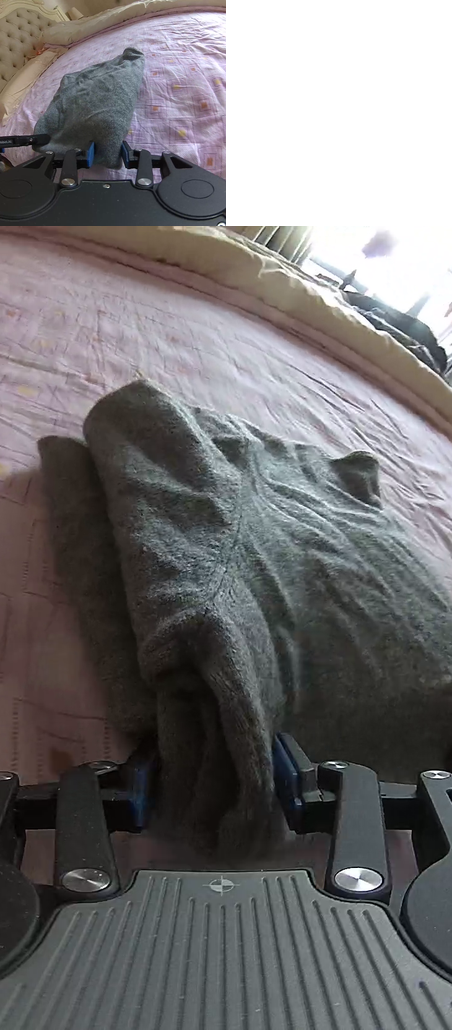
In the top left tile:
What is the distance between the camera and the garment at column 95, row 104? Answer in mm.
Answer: Its depth is about 195 mm.
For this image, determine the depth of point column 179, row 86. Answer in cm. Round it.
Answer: I'd say 20 cm.
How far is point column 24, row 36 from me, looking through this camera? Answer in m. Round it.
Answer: Looks like 0.92 m.
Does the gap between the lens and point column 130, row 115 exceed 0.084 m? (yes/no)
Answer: yes
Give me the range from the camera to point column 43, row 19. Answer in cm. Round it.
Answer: 109 cm.
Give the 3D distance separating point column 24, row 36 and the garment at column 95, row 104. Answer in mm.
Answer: 1374 mm or so.
